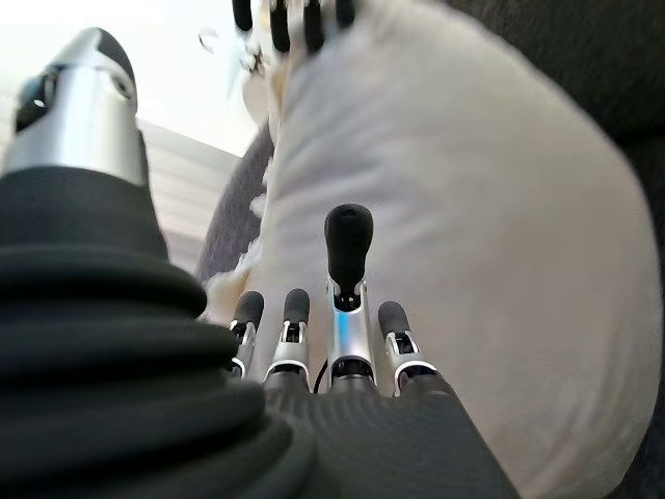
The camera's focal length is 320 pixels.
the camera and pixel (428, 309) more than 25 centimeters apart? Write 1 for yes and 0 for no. 0
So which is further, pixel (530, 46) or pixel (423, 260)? pixel (530, 46)
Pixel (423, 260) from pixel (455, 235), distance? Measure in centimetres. 2.3
